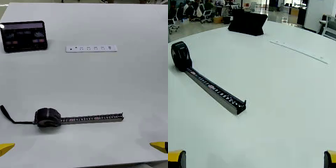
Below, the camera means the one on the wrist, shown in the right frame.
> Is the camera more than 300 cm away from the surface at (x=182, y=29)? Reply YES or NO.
YES
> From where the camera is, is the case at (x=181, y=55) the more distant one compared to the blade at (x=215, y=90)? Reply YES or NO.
YES
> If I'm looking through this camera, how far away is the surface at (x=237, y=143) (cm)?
20.4 cm
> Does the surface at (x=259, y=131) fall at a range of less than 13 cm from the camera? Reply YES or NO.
NO
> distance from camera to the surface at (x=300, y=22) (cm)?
473.1 cm
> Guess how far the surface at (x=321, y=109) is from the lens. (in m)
0.280 m
